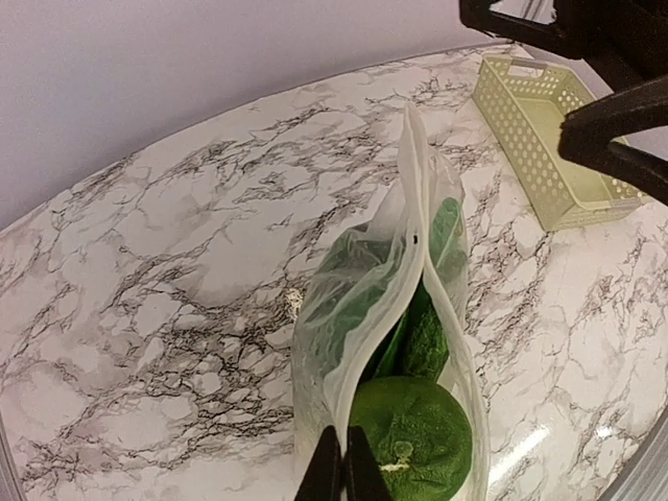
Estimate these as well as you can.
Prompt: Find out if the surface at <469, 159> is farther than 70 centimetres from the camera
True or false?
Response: False.

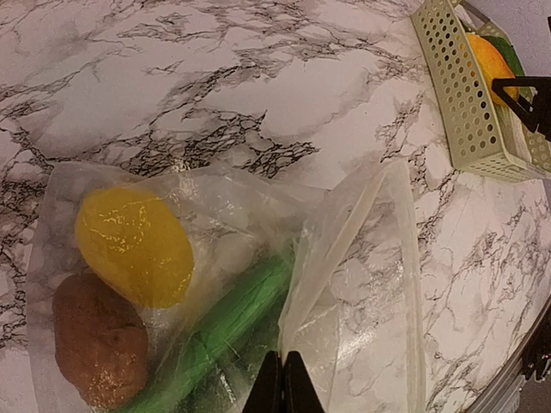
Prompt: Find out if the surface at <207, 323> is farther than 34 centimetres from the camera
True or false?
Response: False.

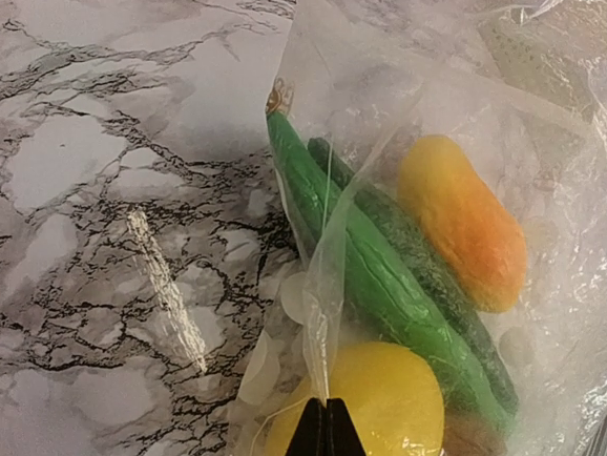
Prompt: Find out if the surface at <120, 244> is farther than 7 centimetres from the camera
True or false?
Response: True.

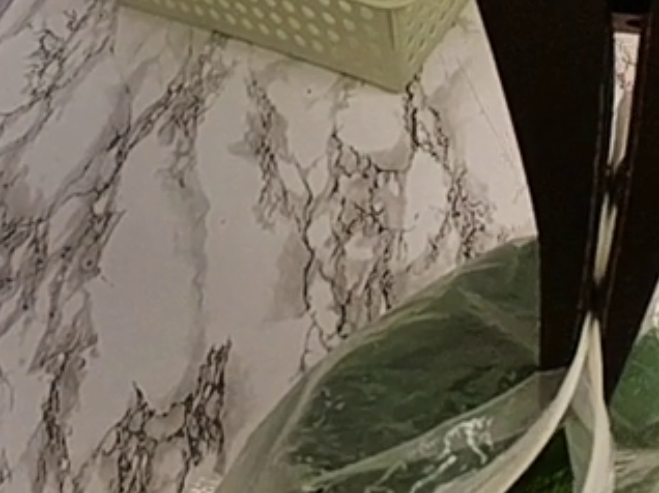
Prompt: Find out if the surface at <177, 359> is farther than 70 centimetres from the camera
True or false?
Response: False.

